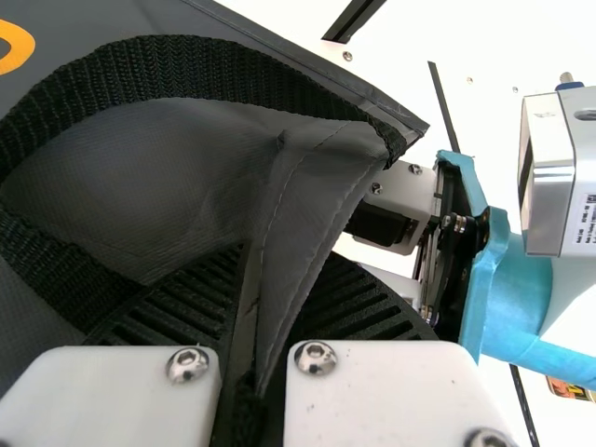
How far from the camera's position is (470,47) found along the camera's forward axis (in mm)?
536

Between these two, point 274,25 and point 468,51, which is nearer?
point 274,25

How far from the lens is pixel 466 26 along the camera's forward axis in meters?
0.486

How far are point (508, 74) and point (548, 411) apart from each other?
545mm

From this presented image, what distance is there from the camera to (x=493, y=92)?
0.624 metres

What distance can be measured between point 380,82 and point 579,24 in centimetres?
32.6

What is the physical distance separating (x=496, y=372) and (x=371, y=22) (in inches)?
18.61

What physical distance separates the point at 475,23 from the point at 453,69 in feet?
0.330

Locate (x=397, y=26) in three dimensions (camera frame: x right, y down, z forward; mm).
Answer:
(126, -243, 459)

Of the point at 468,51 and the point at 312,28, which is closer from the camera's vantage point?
the point at 312,28

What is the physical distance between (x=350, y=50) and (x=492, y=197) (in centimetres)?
30.5

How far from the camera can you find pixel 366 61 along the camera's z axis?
480 mm

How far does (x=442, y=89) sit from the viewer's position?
1.811 feet

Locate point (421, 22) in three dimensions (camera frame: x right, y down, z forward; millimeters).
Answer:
(158, -250, 462)

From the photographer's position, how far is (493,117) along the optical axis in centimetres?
60.4

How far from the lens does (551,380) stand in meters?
0.506

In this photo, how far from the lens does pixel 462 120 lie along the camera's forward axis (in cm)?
55.8

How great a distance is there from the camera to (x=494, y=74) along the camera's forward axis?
63.2 centimetres

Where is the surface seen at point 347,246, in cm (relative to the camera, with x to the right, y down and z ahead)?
(5.3, 3.1, 38.8)

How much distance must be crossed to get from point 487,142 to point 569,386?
37.1 cm
